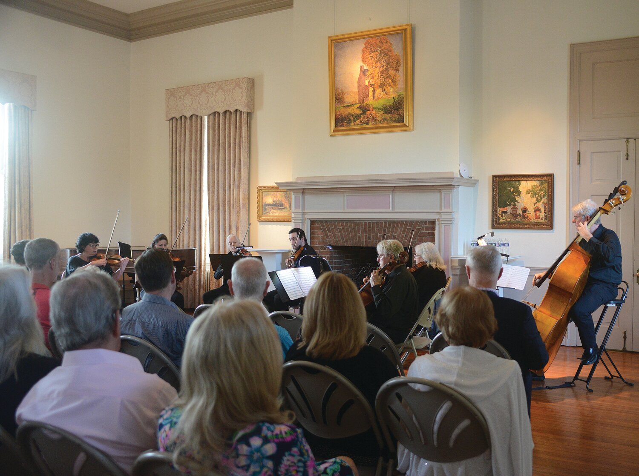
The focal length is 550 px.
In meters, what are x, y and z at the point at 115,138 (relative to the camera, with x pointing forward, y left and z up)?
(8.86, 3.31, 1.62)

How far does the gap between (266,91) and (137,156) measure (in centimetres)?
265

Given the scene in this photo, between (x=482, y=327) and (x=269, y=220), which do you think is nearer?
(x=482, y=327)

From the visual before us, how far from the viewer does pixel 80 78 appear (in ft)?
27.3

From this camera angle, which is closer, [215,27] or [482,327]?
[482,327]

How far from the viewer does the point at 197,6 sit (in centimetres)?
820

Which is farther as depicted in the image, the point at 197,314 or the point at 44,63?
the point at 44,63

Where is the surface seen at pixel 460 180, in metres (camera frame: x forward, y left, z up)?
(6.14, -1.59, 0.65)

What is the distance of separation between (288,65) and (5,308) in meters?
6.53

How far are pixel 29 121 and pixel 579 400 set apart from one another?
7583 mm

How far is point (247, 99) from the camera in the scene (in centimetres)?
788

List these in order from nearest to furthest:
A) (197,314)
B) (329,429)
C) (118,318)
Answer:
(118,318) → (329,429) → (197,314)

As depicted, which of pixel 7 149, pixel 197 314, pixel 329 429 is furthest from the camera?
pixel 7 149

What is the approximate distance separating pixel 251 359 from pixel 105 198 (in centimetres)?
823

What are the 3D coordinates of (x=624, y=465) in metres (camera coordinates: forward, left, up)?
(3.07, -1.71, -1.28)

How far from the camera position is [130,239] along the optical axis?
9.23 meters

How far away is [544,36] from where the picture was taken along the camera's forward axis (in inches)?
243

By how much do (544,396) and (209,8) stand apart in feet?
22.8

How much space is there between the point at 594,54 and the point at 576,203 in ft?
5.30

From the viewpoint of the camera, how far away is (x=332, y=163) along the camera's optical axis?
692 cm

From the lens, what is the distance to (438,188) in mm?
6219

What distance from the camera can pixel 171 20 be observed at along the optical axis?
853 cm

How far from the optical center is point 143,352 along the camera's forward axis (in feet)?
7.93
